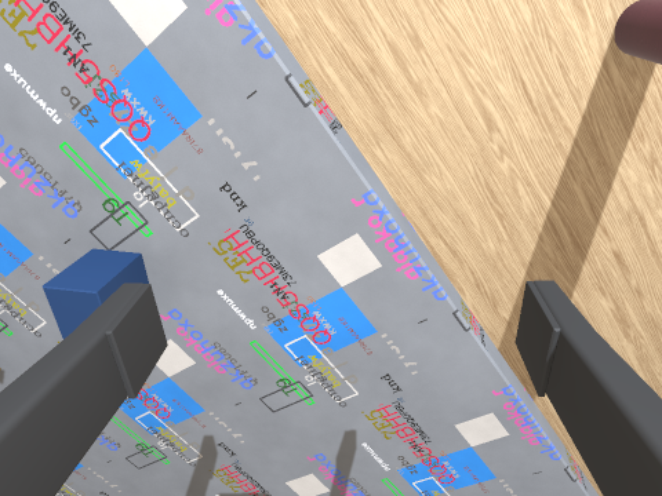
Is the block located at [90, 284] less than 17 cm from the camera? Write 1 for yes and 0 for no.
0
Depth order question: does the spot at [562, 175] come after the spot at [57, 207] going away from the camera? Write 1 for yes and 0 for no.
1
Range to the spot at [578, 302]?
Approximately 102.2 cm.
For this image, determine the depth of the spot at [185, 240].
About 35.2 cm from the camera.
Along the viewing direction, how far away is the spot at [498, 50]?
80.6 cm from the camera.
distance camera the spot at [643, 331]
About 102.3 cm.
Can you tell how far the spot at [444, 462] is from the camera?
Approximately 42.0 cm.
